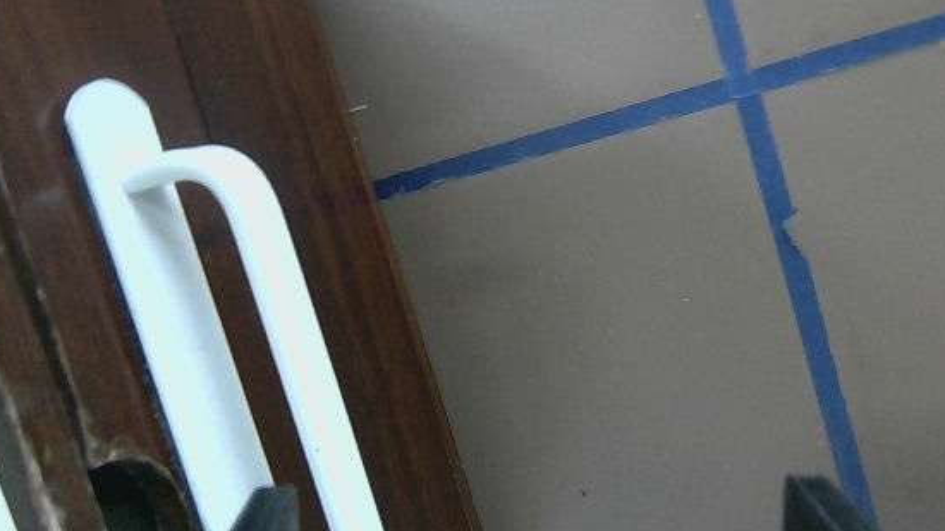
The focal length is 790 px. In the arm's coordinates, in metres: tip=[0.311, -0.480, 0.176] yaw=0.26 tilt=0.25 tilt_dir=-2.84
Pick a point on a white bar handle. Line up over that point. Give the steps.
White bar handle: at (131, 176)
Going straight down, the gripper lands at: (612, 302)
Gap right in the image ~ -0.098 m
Gap up in the image ~ 0.064 m
Image right, in the arm's axes = (cos(yaw), sin(yaw)) = (cos(0.26), sin(0.26)) = (0.966, 0.257)
Image up, in the arm's axes = (-sin(yaw), cos(yaw)) = (-0.257, 0.966)
Move = gap right * image right + gap up * image up = -0.098 * (0.966, 0.257) + 0.064 * (-0.257, 0.966) = (-0.111, 0.037) m
New position = tip + move = (0.311, -0.480) + (-0.111, 0.037) = (0.200, -0.443) m
Distance to move = sqrt((-0.111)**2 + 0.037**2) = 0.117 m
Already lined up (within 0.02 m)? 0.117 >= 0.02, so no
